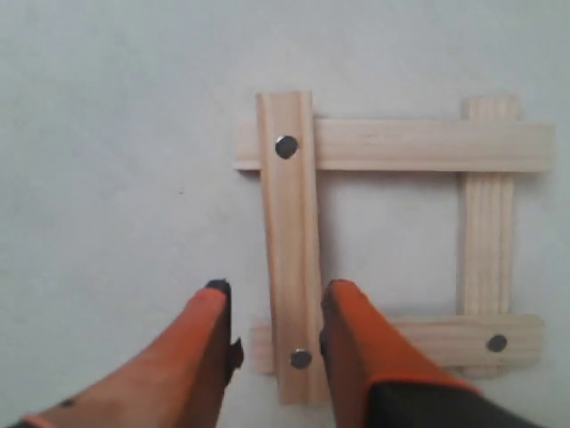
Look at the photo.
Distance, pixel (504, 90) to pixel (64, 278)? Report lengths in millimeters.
172 millimeters.
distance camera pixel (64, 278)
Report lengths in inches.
6.0 inches.
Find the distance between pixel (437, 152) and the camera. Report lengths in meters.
0.152 meters.
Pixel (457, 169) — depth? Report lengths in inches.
6.0 inches.
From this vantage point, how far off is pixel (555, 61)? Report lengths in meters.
0.166 meters.
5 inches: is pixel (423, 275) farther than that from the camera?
Yes.
